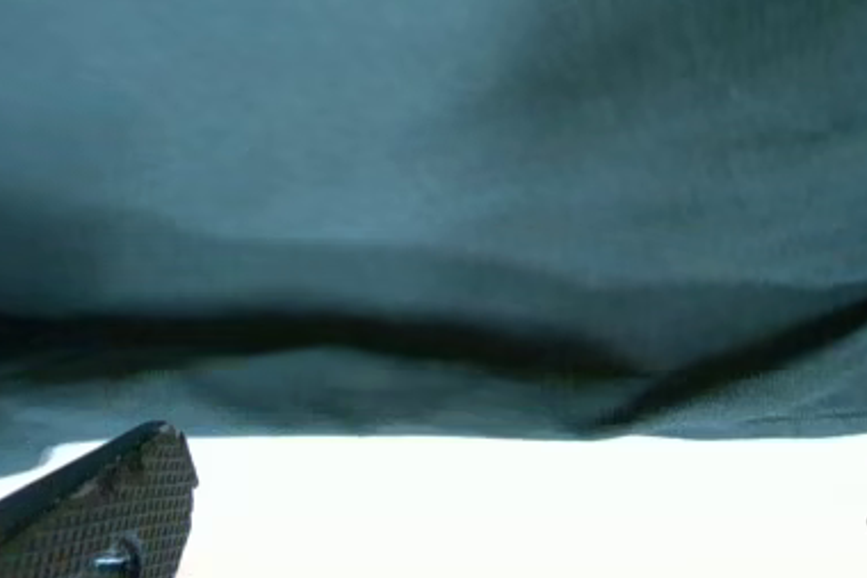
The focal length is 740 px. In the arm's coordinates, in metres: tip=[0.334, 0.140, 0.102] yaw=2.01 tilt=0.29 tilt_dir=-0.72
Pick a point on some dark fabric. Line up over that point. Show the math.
Dark fabric: at (548, 113)
Where the gripper would land: (652, 112)
Gap right in the image ≈ -0.026 m
Gap up in the image ≈ -0.004 m
Image right, in the arm's axes = (cos(yaw), sin(yaw)) = (cos(2.01), sin(2.01)) = (-0.425, 0.905)
Image up, in the arm's axes = (-sin(yaw), cos(yaw)) = (-0.905, -0.425)
Move = gap right · image right + gap up · image up = -0.026 · (-0.425, 0.905) + (-0.004) · (-0.905, -0.425) = (0.015, -0.022) m
New position = tip + move = (0.334, 0.140) + (0.015, -0.022) = (0.349, 0.118) m
Length of the move = √(0.015² + (-0.022)²) = 0.027 m
Lined up before the move (within 0.02 m)? 0.027 ≥ 0.02, so no
